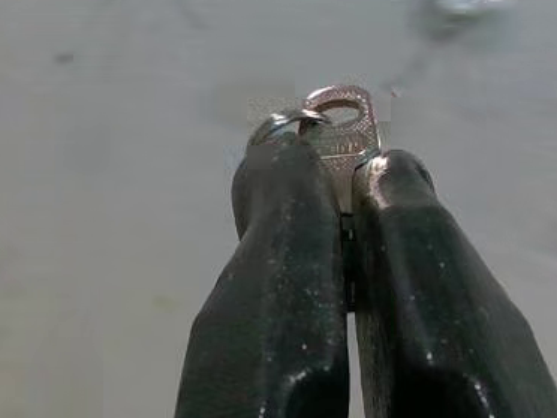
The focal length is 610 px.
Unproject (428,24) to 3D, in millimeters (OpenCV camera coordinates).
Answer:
(103, -126, 407)

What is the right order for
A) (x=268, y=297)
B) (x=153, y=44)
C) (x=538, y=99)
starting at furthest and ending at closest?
(x=153, y=44) → (x=538, y=99) → (x=268, y=297)

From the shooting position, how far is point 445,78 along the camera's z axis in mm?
411

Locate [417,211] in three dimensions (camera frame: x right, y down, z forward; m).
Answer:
(0.017, 0.000, 0.074)

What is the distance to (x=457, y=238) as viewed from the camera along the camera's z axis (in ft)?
0.234

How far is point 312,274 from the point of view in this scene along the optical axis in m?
0.066

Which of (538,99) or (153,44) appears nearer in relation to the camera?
(538,99)

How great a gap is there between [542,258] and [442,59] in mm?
154

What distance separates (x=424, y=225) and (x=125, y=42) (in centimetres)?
47.1

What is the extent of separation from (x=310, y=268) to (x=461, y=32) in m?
0.376

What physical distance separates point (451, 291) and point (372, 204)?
19 mm

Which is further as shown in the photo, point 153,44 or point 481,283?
point 153,44

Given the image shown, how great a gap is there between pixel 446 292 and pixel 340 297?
0.011 meters

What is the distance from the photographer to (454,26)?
40.1cm

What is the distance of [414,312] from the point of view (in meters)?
0.062

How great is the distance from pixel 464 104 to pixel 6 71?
0.401 m

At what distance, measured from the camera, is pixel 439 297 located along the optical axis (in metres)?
0.063

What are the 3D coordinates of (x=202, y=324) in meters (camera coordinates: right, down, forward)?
(-0.008, 0.012, 0.064)

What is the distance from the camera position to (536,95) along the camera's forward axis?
39.4 cm

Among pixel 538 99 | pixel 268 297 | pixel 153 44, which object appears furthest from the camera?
pixel 153 44

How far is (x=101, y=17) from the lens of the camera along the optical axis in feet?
1.640

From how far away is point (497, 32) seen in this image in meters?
0.393

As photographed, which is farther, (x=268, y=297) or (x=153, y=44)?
(x=153, y=44)
